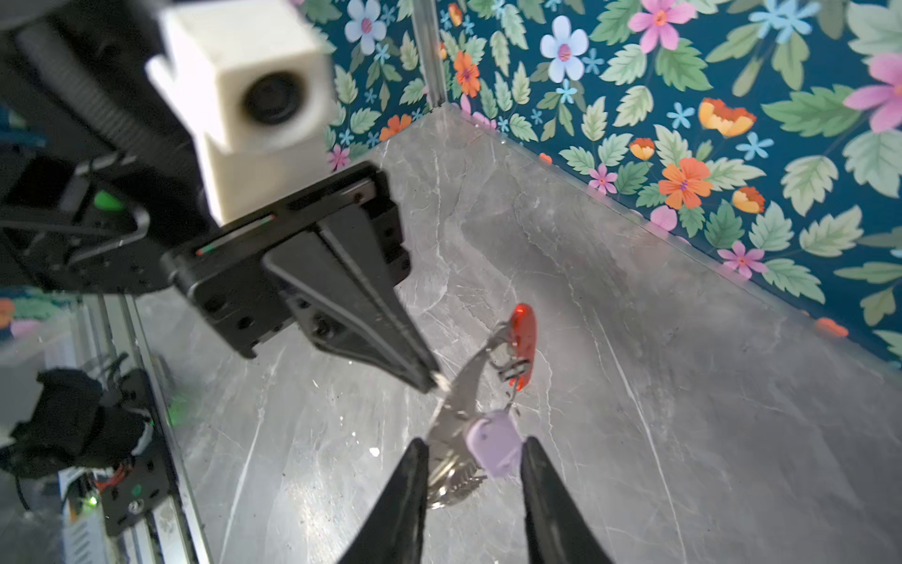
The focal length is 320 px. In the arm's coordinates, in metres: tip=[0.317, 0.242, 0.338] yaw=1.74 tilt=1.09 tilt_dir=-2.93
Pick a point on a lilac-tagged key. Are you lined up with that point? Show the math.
Lilac-tagged key: pixel (493, 437)
Spot straight below the gripper: (492, 498)
Gap right in the image ≈ 0.007 m
Gap up in the image ≈ 0.005 m
Image right, in the arm's axes = (cos(yaw), sin(yaw)) = (cos(1.74), sin(1.74)) = (-0.168, 0.986)
Image up, in the arm's axes = (-sin(yaw), cos(yaw)) = (-0.986, -0.168)
Move = gap right × image right + gap up × image up = 0.007 × (-0.168, 0.986) + 0.005 × (-0.986, -0.168) = (-0.006, 0.006) m
Target = tip + move = (0.317, 0.242) + (-0.006, 0.006) = (0.311, 0.248) m
Distance to move = √((-0.006)² + 0.006²) = 0.008 m
Lined up (within 0.02 m)? 0.008 < 0.02, so yes
